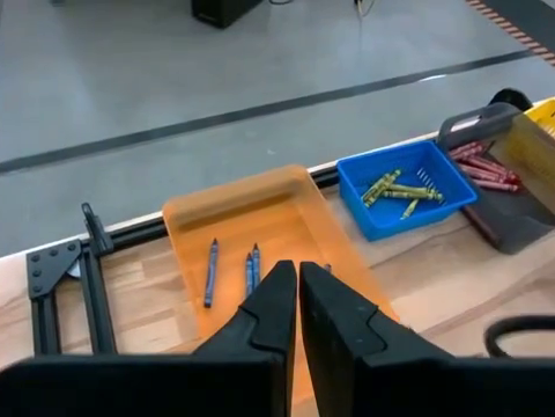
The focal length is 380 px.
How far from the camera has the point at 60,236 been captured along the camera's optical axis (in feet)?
4.564

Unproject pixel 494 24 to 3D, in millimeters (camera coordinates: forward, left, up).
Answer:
(2586, -1472, 1246)

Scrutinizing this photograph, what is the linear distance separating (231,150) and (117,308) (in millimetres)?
1355

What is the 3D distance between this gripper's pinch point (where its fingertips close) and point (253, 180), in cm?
36.3

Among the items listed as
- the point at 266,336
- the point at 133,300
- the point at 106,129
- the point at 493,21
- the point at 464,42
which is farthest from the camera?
the point at 493,21

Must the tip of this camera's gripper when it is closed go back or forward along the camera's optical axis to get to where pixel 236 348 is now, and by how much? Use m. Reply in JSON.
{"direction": "back", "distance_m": 0.051}

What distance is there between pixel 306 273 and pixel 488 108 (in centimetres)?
57.8

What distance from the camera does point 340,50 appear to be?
2284 millimetres

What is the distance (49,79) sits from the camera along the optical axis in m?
1.936

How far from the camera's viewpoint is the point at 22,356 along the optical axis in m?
0.379

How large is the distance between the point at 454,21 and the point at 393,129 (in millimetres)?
1284

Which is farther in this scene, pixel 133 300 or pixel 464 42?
pixel 464 42

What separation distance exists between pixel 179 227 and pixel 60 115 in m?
1.684

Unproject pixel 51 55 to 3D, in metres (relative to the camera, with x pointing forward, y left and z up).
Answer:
(2.057, 1.276, 0.864)

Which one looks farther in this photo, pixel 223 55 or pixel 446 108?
pixel 223 55

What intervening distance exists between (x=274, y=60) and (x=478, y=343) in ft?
6.644

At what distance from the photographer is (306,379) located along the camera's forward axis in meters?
0.392

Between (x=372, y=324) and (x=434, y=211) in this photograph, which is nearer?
(x=372, y=324)

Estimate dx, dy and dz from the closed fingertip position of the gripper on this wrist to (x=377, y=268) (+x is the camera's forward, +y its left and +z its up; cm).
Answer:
(36.7, -11.9, -5.5)

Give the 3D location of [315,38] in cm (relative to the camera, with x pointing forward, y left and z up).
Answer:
(234.5, -23.1, 105.5)

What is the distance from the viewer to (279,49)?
2246mm

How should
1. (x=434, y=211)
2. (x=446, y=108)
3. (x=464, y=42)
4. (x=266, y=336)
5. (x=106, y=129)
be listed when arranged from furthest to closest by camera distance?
(x=464, y=42)
(x=446, y=108)
(x=106, y=129)
(x=434, y=211)
(x=266, y=336)

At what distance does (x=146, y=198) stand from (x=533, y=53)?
2503 millimetres

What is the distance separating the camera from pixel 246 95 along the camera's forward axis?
196.4 cm

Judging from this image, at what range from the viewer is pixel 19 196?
1.489 meters

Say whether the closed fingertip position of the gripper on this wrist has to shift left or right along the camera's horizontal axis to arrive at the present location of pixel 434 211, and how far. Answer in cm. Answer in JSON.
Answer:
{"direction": "right", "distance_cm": 18.4}

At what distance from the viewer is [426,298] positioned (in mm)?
457
